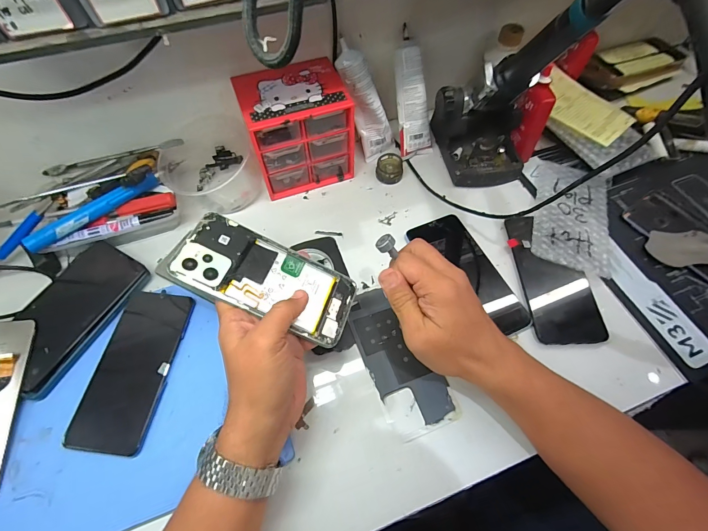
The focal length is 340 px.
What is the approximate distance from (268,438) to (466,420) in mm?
195

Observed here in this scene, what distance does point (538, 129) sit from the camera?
1.500 ft

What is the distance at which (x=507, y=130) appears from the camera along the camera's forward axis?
0.48 meters

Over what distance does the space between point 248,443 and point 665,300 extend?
18.62 inches

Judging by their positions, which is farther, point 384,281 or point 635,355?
point 635,355

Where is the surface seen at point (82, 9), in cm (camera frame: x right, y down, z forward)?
(-18.4, -17.3, 23.0)

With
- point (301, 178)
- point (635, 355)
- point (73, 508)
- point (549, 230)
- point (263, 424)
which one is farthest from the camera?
point (301, 178)

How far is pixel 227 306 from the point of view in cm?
29.8

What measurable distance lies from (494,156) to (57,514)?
62.5 centimetres

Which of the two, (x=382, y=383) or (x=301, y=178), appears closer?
(x=382, y=383)

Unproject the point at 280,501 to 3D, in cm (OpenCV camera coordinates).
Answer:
(-6.5, 20.9, 29.9)

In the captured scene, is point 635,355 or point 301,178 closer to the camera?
point 635,355

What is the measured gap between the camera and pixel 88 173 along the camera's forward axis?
1.398 feet

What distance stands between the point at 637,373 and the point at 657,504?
0.460 feet

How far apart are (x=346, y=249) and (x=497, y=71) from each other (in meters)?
0.27

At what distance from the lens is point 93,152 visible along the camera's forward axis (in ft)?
1.39

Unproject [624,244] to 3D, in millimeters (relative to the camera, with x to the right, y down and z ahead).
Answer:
(340, -26, 427)

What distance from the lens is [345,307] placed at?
1.100 ft

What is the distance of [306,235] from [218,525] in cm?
30.2

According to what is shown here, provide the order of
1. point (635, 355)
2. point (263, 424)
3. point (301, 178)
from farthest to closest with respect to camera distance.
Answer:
point (301, 178) → point (635, 355) → point (263, 424)

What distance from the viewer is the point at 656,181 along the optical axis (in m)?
0.47

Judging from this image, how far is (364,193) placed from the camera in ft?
1.57

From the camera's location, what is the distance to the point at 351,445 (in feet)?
1.06
